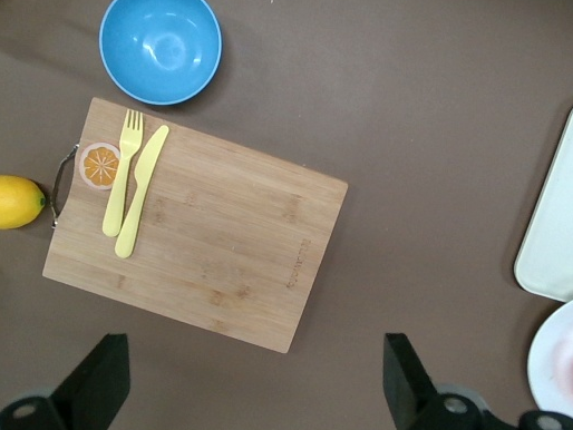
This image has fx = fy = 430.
how wide the cutting board is (inches)? Roughly is fine. Number only.
13
Please estimate how far the blue bowl at column 161, row 41 lies from the yellow fork at column 122, row 174. In inches, please. Roughly is fine. Number only.
7
What distance is the lemon from the camera at (inches)? Roughly is fine. Number only.
20
i need the depth for the cutting board
In inches, please. Roughly is fine. Number only.
21
